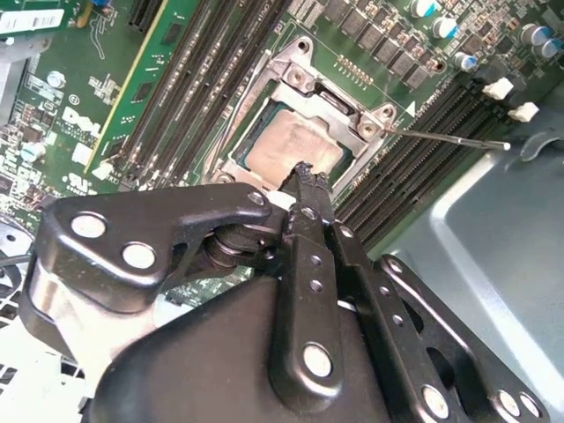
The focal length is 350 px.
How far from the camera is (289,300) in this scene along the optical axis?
7.4cm

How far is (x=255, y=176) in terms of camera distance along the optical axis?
197mm

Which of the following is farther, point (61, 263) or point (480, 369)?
point (480, 369)

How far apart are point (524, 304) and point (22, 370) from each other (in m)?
0.287

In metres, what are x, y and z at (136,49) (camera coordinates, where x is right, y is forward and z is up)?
(-0.070, 0.168, 0.078)

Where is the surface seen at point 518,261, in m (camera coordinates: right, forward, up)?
(0.108, 0.157, -0.023)

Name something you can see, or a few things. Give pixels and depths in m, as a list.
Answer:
- thin metal locking lever (445, 138): 0.145 m
- cpu cover (293, 94): 0.173 m

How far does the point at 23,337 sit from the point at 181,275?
0.216 metres

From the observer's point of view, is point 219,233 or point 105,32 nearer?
point 219,233

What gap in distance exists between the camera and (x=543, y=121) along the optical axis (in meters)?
0.177

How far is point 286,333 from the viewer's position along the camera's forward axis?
0.065 metres

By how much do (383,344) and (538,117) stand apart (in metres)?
0.172

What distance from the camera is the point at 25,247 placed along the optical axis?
0.805ft

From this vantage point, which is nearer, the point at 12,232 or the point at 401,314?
the point at 401,314

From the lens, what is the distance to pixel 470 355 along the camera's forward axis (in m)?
0.090

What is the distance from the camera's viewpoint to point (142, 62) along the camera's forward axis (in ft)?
0.467

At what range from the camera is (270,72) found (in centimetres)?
17.2

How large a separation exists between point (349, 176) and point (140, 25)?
0.424 ft
